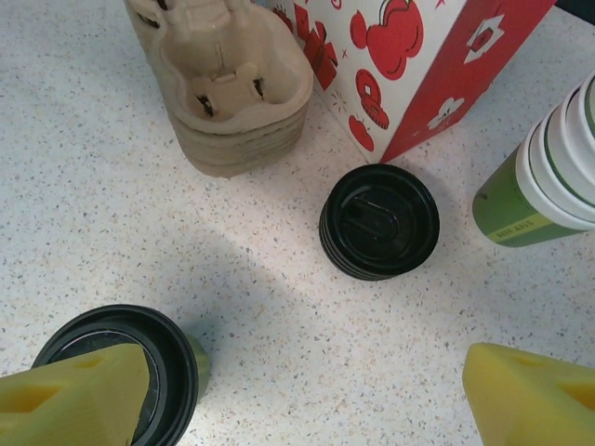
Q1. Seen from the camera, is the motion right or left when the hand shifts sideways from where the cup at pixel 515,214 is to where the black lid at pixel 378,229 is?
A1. left

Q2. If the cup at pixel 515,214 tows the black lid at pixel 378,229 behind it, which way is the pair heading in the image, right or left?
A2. right

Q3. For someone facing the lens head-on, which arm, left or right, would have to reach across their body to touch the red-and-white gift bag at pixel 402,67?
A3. right

